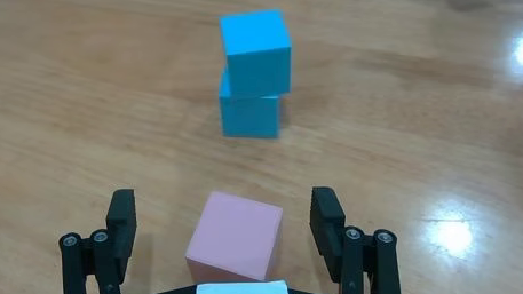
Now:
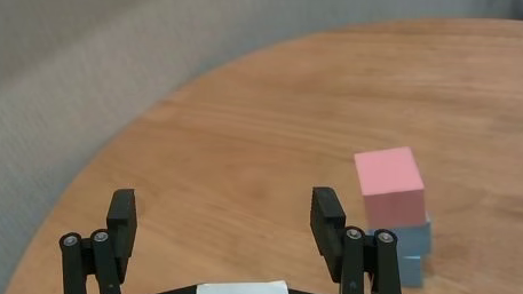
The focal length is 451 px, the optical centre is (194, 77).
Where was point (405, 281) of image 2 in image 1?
[260, 132]
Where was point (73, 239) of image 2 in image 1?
on the gripper
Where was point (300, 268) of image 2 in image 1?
[146, 128]
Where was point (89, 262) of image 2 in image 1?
on the gripper
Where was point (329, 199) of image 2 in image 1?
on the gripper
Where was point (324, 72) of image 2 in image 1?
out of view
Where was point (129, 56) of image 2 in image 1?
out of view
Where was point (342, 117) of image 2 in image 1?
out of view
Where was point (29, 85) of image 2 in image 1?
out of view
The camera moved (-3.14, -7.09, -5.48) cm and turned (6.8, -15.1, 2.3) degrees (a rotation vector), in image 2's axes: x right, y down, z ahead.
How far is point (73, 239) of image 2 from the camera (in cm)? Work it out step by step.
Match in image 1: it moves with the camera, so can't triangulate
Estimated depth ≈ 14.6 cm
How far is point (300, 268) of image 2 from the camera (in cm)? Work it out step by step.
Match in image 1: (146, 128)
Lens distortion: small
Corrected for the turn = (146, 128) rotated by (-6.8, 15.1, -2.3) degrees = (269, 184)
Shift in y = 184 − 268 = -84 px
Pixels from centre = 184 − 77 = 107 px
Depth = (focal length × move down − pixels from centre × move ahead) ÷ shift = (451 × (-7.09) − 107 × (-5.48)) ÷ (-84) = (-3197.59 − (-586.36)) ÷ (-84) = -2611.23 ÷ (-84) = 31.1 cm
